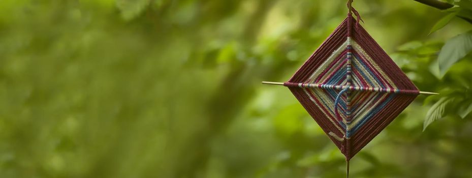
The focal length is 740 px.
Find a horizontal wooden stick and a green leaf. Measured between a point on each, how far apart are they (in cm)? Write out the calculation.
Horizontal wooden stick: at (282, 84), depth ≈ 105.0 cm
Green leaf: at (436, 112), depth ≈ 108.5 cm
Offset across the image ≈ 23.3 cm
Depth offset = 108.5 - 105.0 = 3.5 cm
Straight-line distance = √(offset across the image² + depth offset²) = √(23.3² + 3.5²) = 23.6 cm
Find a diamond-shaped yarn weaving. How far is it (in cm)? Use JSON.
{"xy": [352, 87], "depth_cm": 101.2}
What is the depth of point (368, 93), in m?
1.02
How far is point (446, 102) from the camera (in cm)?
108.5
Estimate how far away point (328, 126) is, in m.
1.05
